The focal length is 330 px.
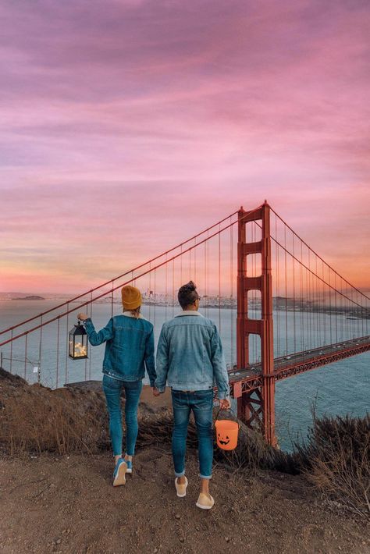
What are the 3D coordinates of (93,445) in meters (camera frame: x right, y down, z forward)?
(-1.05, 1.92, 3.79)

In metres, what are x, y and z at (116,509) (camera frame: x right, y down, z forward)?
(-0.52, 1.78, 2.55)

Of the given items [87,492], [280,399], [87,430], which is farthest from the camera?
[280,399]

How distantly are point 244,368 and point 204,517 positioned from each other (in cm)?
1840

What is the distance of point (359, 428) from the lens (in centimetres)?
346

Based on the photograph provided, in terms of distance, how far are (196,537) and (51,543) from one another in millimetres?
971

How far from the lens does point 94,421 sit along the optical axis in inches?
191

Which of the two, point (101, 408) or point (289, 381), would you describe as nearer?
point (101, 408)

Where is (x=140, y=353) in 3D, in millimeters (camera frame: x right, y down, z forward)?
(-408, 705, 3080)

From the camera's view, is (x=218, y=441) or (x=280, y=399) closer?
(x=218, y=441)

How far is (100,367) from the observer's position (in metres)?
53.3

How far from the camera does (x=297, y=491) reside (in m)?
2.92

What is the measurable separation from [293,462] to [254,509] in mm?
1254

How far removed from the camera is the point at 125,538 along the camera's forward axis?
225 cm

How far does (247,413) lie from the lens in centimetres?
1939

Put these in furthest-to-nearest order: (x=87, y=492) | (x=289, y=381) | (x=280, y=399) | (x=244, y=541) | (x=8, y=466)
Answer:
1. (x=289, y=381)
2. (x=280, y=399)
3. (x=8, y=466)
4. (x=87, y=492)
5. (x=244, y=541)

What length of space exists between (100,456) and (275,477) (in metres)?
1.83

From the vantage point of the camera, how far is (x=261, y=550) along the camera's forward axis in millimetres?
2156

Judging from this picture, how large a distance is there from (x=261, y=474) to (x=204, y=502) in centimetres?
97

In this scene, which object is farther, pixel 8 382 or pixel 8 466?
pixel 8 382

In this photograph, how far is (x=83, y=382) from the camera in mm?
9133

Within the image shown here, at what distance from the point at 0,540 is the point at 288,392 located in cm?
4506

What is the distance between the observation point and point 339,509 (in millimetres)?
2574
